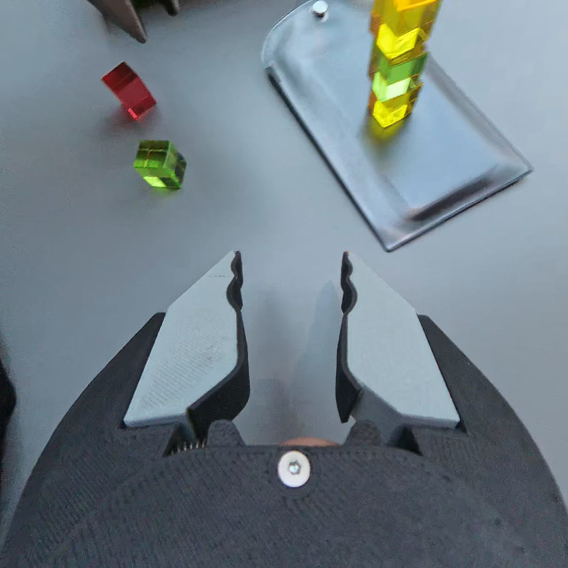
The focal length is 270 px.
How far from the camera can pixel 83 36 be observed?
0.898ft

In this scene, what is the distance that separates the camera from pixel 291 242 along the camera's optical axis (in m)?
0.198

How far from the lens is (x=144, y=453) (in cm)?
5.7

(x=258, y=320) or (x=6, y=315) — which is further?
(x=6, y=315)

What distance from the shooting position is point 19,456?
0.616ft

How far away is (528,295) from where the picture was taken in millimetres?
169

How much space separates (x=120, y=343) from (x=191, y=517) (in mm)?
182

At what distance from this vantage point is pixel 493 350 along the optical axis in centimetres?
16.5

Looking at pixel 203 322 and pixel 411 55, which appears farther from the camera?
pixel 411 55

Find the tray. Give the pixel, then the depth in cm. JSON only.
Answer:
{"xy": [426, 180], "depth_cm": 19.1}

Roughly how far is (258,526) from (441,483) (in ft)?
0.105

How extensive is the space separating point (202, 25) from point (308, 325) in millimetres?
297

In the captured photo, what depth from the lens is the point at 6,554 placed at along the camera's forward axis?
0.148 ft

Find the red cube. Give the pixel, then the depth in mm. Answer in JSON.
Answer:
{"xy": [129, 89], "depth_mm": 222}

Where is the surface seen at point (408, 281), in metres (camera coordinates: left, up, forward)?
(-0.083, 0.002, 0.181)

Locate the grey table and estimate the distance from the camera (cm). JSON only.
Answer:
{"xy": [248, 208], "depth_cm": 20.9}

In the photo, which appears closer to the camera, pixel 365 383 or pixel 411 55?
pixel 365 383

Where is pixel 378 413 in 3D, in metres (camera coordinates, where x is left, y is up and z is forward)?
(-0.023, -0.031, 0.065)

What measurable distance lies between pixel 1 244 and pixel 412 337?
30.7 centimetres

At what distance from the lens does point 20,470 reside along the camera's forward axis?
18.6 centimetres
